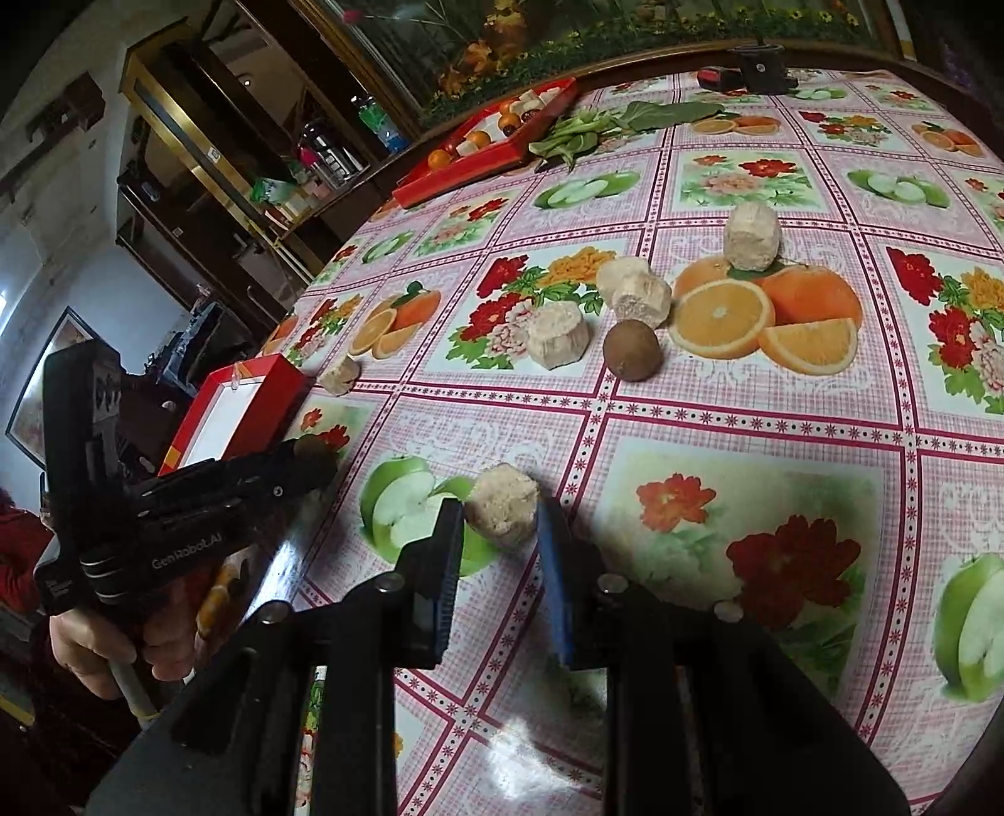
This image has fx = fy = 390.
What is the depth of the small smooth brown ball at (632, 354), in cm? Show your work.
Physical size ≈ 2.2 cm
Endpoints: (621, 321), (641, 380)
Size in pixels = √((641 - 621)² + (380 - 321)²) = 62 px
Distance = focal length × physical size / size in pixels = 390 × 2.2 / 62 = 13.8 cm
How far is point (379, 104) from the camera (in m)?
1.051
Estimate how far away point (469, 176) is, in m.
0.367
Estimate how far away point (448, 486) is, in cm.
15.7
